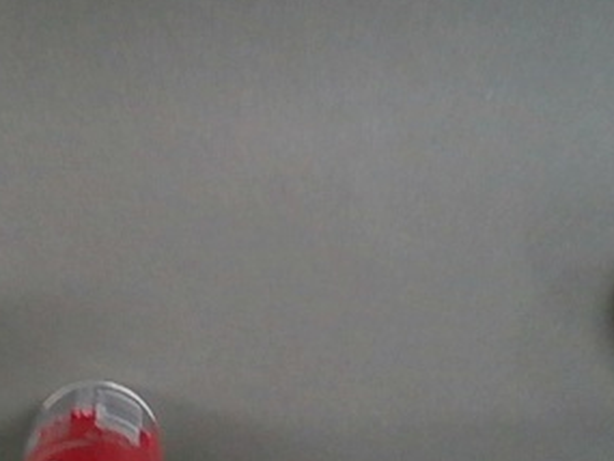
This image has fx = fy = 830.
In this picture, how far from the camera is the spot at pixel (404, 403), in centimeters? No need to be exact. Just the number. 34
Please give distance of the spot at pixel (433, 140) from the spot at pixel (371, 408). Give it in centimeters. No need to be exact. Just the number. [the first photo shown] 11
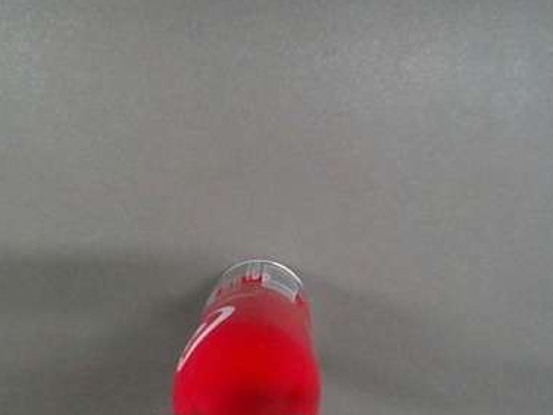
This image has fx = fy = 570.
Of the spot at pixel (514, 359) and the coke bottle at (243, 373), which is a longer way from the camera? spot at pixel (514, 359)
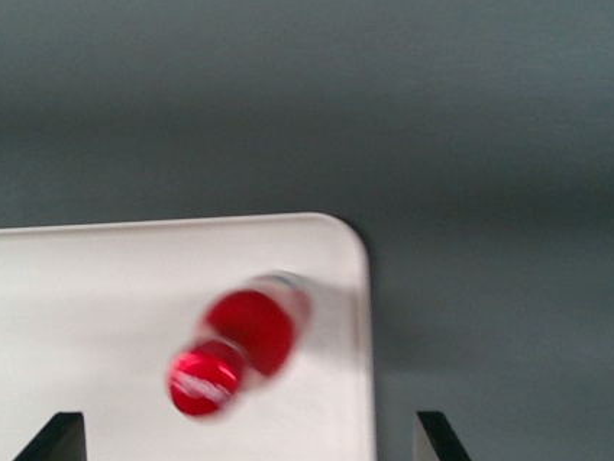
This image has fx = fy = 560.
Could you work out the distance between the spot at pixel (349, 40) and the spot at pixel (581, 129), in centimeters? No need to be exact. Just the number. 16
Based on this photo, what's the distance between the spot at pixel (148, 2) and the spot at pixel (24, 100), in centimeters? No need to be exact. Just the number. 12
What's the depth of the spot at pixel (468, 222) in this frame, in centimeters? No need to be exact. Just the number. 38
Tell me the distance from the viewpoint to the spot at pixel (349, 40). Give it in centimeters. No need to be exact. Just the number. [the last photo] 38
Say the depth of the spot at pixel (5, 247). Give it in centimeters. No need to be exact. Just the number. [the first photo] 30
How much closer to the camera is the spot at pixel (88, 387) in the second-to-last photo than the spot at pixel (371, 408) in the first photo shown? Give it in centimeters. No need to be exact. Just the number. 5
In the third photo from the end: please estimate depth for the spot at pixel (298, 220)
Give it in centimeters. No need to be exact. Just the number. 32
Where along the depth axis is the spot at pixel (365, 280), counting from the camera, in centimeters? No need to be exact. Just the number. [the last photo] 38
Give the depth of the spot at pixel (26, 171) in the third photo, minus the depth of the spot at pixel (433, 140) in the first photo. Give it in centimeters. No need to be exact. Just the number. 6
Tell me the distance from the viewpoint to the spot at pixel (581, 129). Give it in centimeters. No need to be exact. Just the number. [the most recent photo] 37
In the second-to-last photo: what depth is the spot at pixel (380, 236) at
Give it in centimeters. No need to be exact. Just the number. 29
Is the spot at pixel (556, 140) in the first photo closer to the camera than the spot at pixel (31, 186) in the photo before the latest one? No
